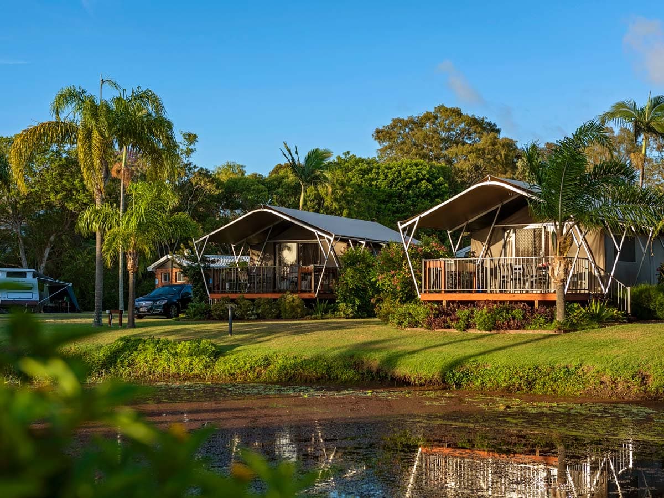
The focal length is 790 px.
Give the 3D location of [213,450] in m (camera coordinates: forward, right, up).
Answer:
(10.16, -1.52, -2.58)

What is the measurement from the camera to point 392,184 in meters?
50.1

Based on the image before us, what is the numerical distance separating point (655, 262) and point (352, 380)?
1349 cm

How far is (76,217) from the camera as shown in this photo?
49156 millimetres

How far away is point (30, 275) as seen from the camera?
38219mm

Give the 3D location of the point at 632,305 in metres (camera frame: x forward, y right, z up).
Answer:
(21.55, 8.17, -1.53)

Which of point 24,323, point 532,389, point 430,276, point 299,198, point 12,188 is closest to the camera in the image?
point 24,323

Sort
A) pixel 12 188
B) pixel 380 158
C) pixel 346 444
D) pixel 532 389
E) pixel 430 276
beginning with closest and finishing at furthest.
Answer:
pixel 346 444 < pixel 532 389 < pixel 430 276 < pixel 12 188 < pixel 380 158

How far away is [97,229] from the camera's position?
79.0 ft

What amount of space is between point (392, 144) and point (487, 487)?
5502 centimetres

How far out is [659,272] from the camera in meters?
24.8

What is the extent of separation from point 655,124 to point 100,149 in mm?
20848

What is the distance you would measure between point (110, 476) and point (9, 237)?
50.7 meters

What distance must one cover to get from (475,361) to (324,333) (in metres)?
5.75

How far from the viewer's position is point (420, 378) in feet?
52.4

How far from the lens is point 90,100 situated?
2423 cm

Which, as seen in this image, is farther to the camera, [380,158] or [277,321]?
[380,158]

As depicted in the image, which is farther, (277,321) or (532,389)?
(277,321)

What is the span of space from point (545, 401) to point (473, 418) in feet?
7.19

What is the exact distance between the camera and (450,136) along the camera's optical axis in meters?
61.4

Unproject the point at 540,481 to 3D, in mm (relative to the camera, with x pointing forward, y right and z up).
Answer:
(8703, 2297, -2559)

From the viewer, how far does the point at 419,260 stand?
24.0m

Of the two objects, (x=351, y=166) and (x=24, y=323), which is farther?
(x=351, y=166)
